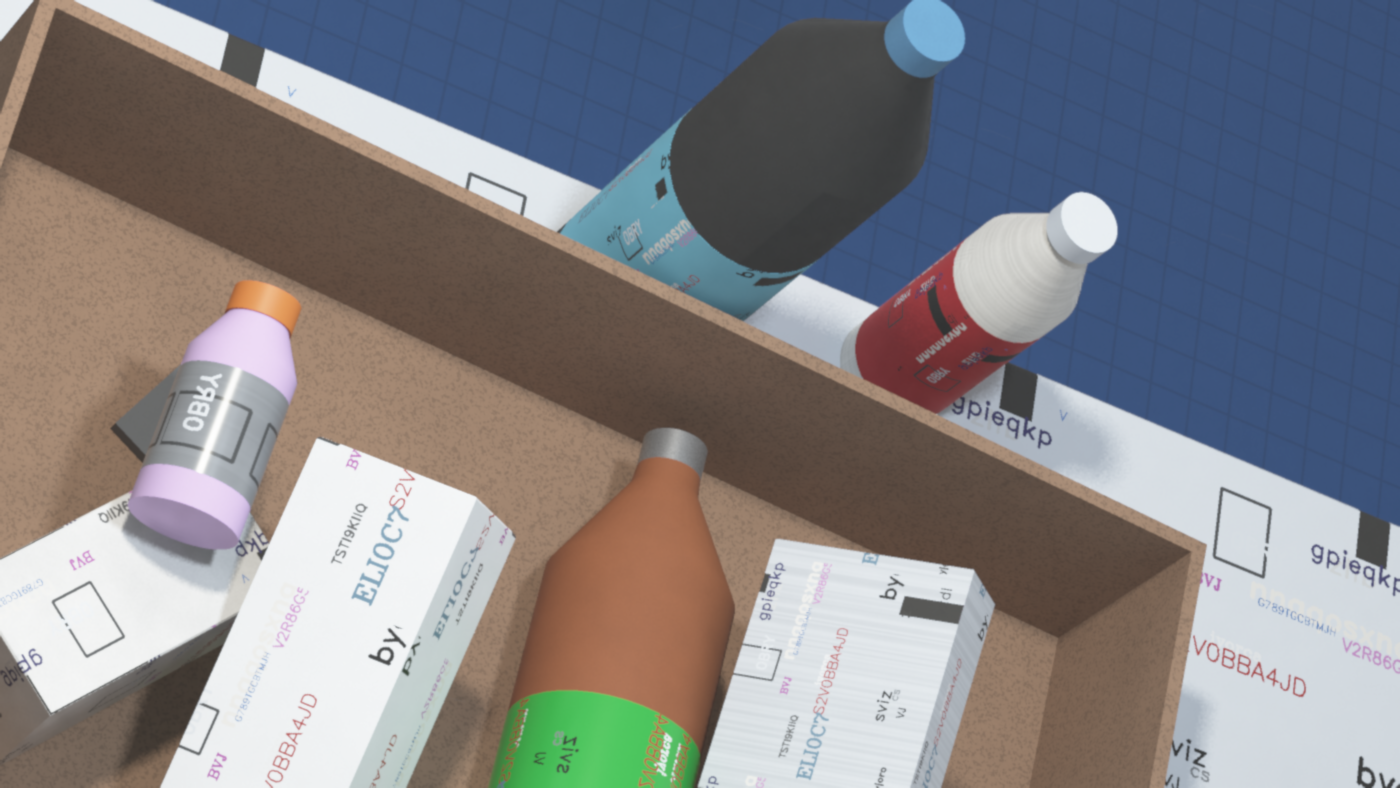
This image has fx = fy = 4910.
The estimated depth of the bottle at (980, 303) from the camera is 7.5 feet.
Pixel (195, 407) is at a depth of 6.7 feet.
Looking through the camera, pixel (1016, 542) is about 7.6 feet away.
The segment joining pixel (493, 322) and the bottle at (980, 303) has a length of 0.7 feet.
From the lens, pixel (608, 485) is about 7.5 feet away.
The image puts pixel (699, 672) at a depth of 7.1 feet.
